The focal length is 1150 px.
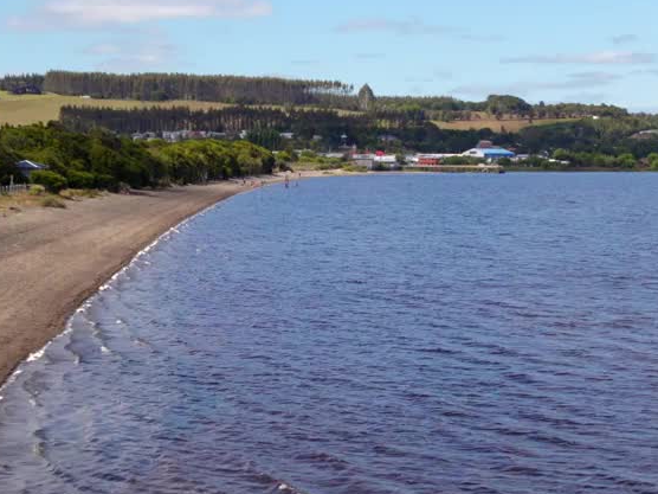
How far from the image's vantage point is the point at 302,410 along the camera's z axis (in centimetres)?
2199

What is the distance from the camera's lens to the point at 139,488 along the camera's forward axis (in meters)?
16.6

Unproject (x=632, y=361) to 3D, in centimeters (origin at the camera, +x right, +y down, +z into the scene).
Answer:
(726, 278, 2824)

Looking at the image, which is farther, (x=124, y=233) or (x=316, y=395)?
(x=124, y=233)

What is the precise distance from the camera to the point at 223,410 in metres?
21.8

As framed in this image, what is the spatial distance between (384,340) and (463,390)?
7.04 meters

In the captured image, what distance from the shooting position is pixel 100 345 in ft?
95.5

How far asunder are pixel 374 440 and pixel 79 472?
5212 mm

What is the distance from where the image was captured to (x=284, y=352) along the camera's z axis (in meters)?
28.7

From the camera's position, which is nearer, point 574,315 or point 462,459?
point 462,459

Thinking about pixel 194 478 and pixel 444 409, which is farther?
pixel 444 409

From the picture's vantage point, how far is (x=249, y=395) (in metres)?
23.3

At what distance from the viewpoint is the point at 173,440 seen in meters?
19.4

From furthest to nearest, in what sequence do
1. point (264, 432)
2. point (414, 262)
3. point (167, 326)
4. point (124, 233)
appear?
1. point (124, 233)
2. point (414, 262)
3. point (167, 326)
4. point (264, 432)

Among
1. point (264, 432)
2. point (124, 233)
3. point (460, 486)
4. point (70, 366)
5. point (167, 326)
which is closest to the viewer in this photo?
point (460, 486)

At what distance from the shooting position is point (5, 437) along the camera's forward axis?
750 inches

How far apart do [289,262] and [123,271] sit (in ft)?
33.0

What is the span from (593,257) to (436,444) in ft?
144

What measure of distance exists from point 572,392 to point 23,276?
2410 cm

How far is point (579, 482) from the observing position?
57.4 ft

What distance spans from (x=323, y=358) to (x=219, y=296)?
13.1 m

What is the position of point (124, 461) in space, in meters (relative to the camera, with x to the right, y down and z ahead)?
(-3.25, 3.41, 18.00)

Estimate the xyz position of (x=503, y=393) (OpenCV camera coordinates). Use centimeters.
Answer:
(357, 303, 2390)
